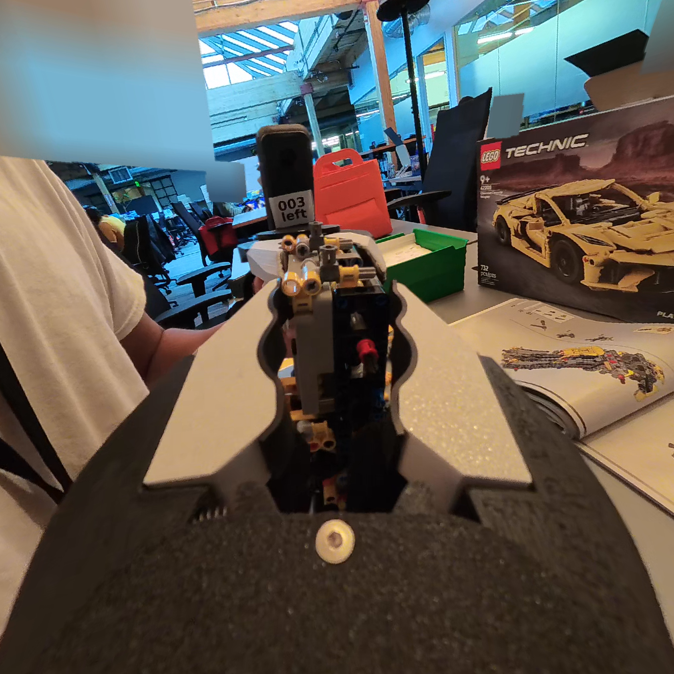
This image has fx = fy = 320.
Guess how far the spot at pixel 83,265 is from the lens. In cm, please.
32.0 cm.
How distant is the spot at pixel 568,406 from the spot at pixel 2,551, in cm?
41.4 cm.
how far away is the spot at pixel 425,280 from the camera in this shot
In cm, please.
60.8 cm.
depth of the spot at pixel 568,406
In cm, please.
30.0 cm.
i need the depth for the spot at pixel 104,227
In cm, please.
329.9 cm.
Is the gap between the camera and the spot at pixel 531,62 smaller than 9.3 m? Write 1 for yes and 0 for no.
1
